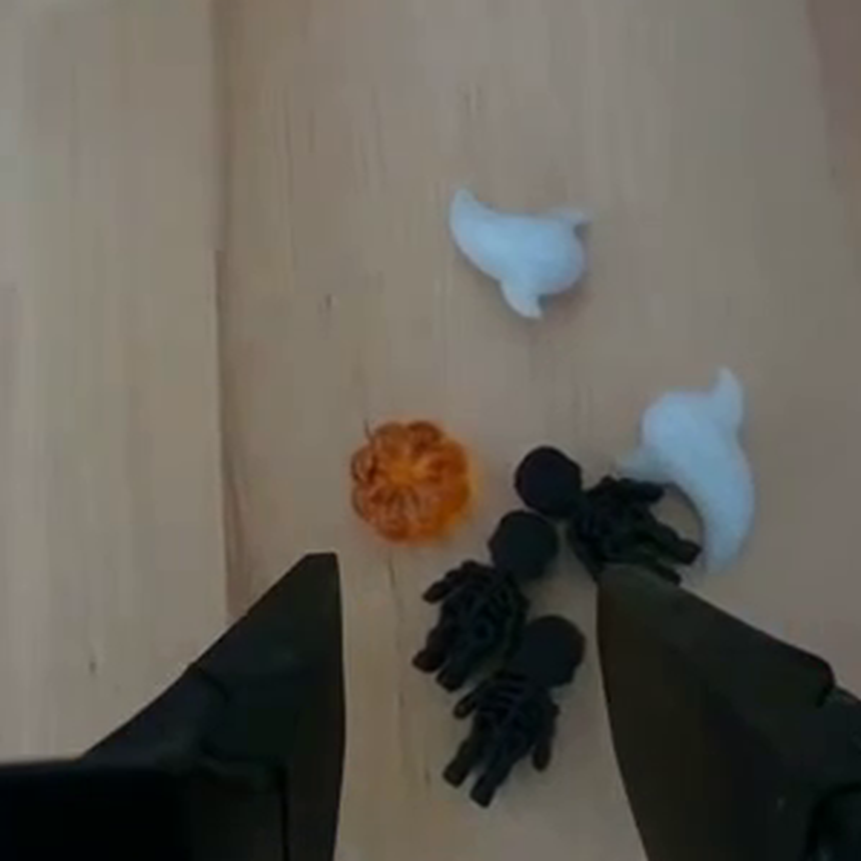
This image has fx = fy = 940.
**Question:** For this image, determine the depth of the orange pumpkin. Measure in m.
**Answer:** It's roughly 0.173 m from the lens.

**Question:** Teleop here, how wide is the orange pumpkin so I can set the jaws, in m?
**Answer:** Somewhere near 0.023 m.

